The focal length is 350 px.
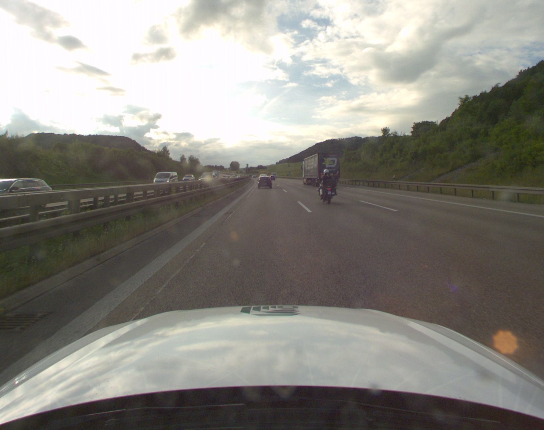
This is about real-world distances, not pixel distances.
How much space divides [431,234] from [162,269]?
6.47 meters

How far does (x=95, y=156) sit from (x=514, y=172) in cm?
5442

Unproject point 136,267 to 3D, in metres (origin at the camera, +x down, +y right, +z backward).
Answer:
(0.85, -2.29, -6.04)

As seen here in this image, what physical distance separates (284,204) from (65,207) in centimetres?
1224

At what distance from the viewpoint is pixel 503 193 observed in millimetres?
22402

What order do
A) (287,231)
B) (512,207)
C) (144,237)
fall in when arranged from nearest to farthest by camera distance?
(144,237)
(287,231)
(512,207)

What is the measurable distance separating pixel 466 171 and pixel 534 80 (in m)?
15.8

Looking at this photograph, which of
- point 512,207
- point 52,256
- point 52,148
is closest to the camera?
point 52,256

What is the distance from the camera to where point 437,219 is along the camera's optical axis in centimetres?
1159

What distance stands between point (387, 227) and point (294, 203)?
30.6 feet

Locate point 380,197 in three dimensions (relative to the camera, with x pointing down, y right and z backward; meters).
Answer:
(-1.16, 6.83, -22.37)

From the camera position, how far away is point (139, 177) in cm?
6955

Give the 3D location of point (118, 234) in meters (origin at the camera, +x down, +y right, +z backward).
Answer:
(0.41, -3.36, -7.74)

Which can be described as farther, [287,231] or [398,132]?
[398,132]

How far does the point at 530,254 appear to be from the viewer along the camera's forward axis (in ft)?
21.6

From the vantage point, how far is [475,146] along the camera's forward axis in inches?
1443

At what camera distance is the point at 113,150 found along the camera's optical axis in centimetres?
6328

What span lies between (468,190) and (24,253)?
26782 millimetres

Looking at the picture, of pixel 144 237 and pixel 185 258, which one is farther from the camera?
pixel 144 237

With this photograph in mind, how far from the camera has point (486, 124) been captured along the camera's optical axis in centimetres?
4531

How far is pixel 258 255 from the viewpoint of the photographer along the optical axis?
6824mm

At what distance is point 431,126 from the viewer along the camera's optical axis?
185ft

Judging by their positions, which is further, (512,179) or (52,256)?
(512,179)
